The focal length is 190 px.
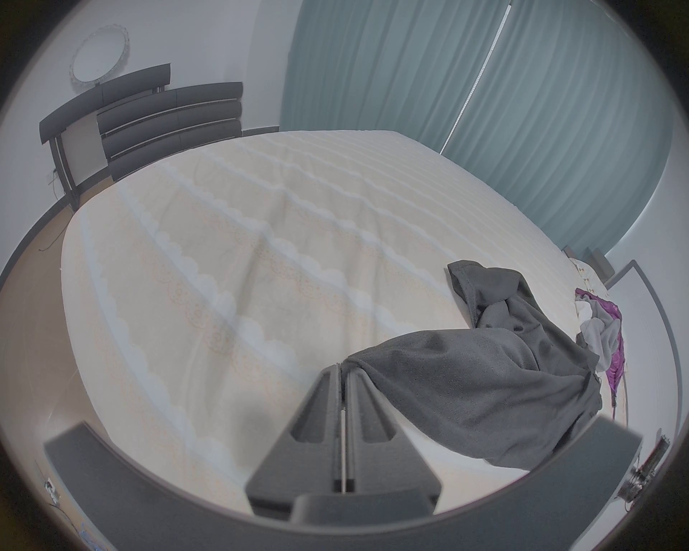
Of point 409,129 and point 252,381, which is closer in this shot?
point 252,381

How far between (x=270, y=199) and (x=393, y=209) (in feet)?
0.58

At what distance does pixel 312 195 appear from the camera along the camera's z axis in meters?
0.24

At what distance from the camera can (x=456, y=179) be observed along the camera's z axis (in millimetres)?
593

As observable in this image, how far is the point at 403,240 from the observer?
22.9 centimetres

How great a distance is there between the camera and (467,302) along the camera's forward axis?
0.18 m

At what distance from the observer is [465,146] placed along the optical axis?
1022mm

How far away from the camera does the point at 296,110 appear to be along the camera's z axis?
1.45 metres

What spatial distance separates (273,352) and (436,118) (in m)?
1.64

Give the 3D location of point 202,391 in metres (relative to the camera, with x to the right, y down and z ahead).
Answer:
(-0.085, 0.070, 0.084)

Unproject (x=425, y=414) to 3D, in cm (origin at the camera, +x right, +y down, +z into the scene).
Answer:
(5.3, 9.0, 9.8)

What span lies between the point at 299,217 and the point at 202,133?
1763mm

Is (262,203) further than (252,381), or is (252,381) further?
(262,203)

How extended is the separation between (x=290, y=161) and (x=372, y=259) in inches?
9.62

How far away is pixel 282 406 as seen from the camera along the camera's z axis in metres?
0.10

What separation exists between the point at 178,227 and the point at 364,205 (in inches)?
9.16

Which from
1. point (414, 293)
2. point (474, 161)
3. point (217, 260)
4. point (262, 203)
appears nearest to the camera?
point (217, 260)

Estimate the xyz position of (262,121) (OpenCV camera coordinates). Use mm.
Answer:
(-824, -1574, 1461)

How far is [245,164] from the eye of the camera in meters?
0.25

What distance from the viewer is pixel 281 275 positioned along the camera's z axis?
152 millimetres

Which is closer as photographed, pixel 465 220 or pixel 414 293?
pixel 414 293

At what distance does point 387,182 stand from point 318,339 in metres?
0.32

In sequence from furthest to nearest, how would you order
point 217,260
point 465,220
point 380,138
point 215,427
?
point 380,138 → point 465,220 → point 217,260 → point 215,427
